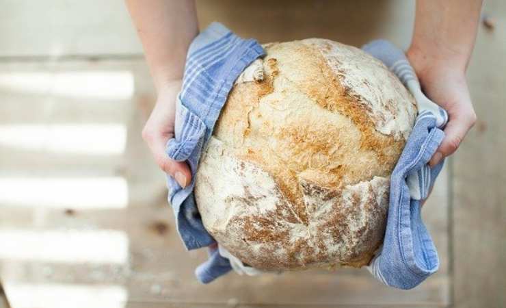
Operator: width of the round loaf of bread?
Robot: Approximately 24.0 centimeters.
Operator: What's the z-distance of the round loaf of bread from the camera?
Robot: Approximately 85.3 centimeters.
